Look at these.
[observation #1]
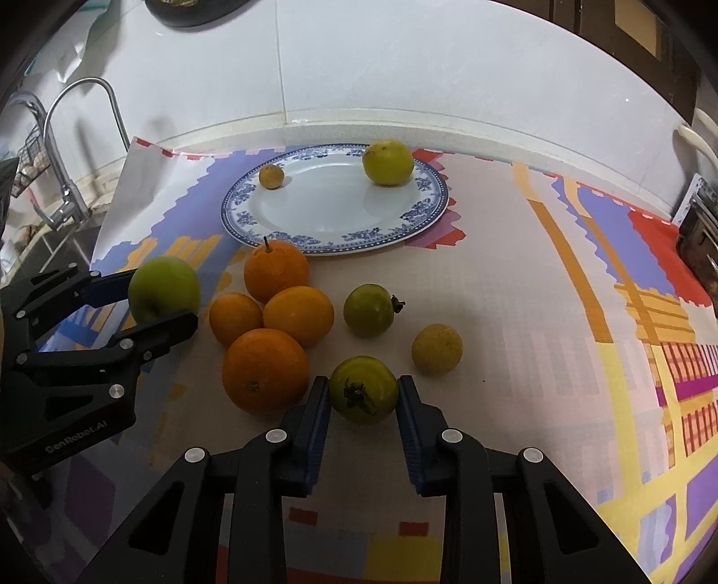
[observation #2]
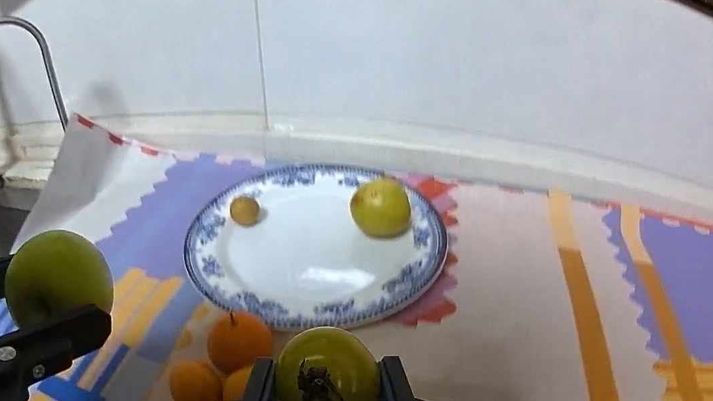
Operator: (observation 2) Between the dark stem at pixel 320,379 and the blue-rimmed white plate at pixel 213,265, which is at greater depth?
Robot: The blue-rimmed white plate.
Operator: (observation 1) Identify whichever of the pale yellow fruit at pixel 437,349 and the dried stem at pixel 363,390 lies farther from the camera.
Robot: The pale yellow fruit.
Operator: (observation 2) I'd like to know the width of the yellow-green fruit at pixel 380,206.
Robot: 0.051 m.
